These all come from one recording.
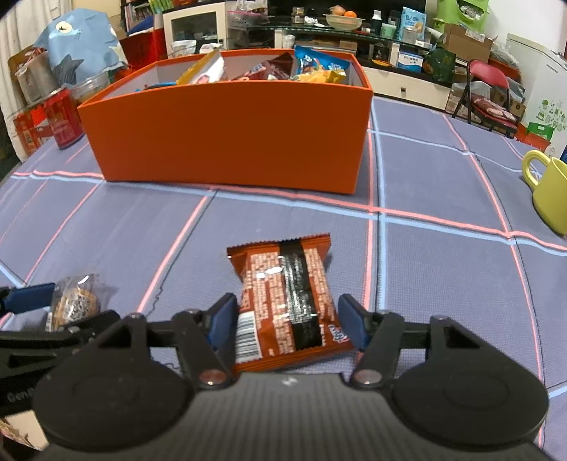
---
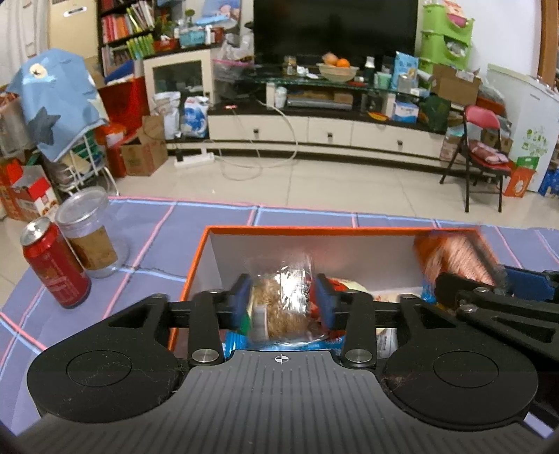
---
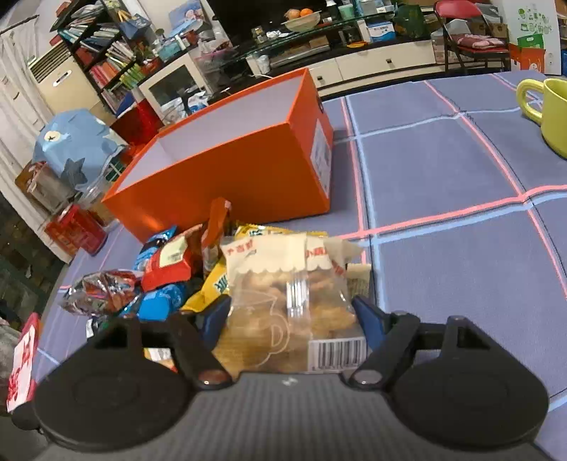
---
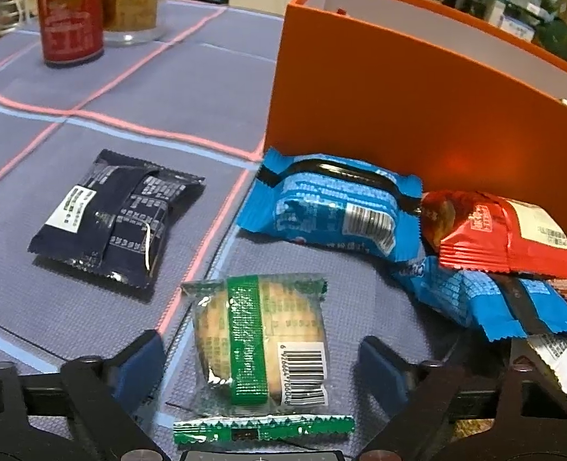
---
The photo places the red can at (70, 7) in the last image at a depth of 11.4 in.
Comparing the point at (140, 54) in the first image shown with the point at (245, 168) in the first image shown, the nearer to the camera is the point at (245, 168) in the first image shown.
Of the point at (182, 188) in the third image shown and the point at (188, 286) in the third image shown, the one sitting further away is the point at (182, 188) in the third image shown.
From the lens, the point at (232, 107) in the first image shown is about 7.0 in away.
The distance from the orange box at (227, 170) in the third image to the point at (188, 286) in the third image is 4.3 in.
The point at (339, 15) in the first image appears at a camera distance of 44.1 in.
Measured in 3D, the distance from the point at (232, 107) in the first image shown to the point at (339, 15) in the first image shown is 60.9 in.
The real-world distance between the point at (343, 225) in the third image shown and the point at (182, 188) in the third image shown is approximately 6.5 in.
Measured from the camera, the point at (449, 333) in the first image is 3.0 in away.
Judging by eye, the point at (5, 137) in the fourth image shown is 9.5 in from the camera.
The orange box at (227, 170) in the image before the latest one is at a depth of 9.0 in.
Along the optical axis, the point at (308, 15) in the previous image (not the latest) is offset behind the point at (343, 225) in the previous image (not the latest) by 33.4 in.
